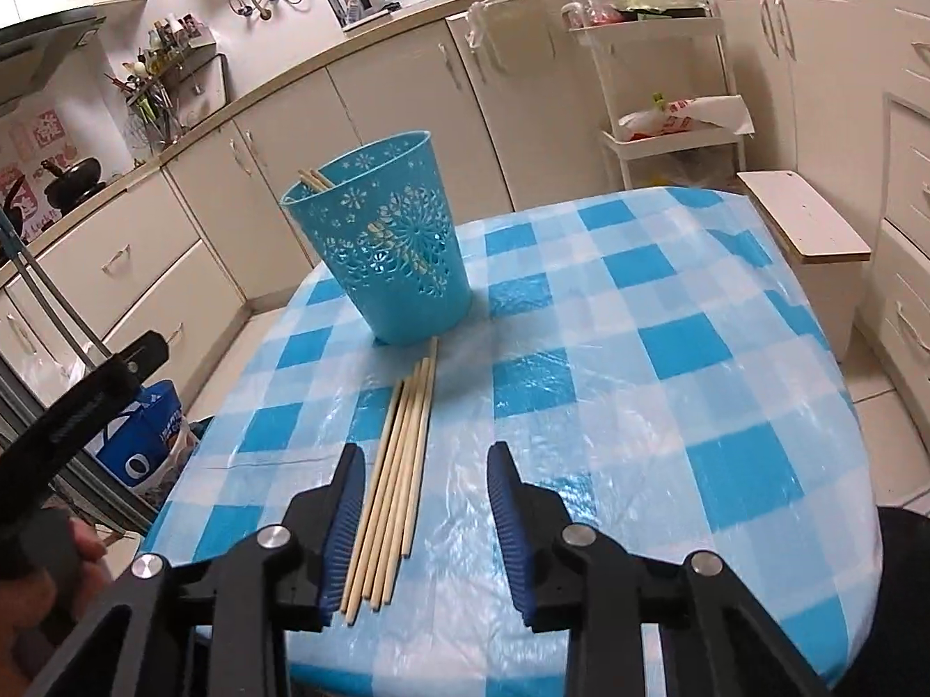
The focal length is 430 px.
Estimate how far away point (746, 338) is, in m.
0.238
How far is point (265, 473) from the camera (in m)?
0.318
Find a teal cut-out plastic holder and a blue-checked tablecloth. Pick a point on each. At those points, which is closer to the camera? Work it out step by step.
Teal cut-out plastic holder: pixel (386, 240), depth ≈ 31.4 cm
Blue-checked tablecloth: pixel (654, 372), depth ≈ 25.8 cm
Depths: 25.8 < 31.4
Answer: blue-checked tablecloth
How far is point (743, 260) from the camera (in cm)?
29.3
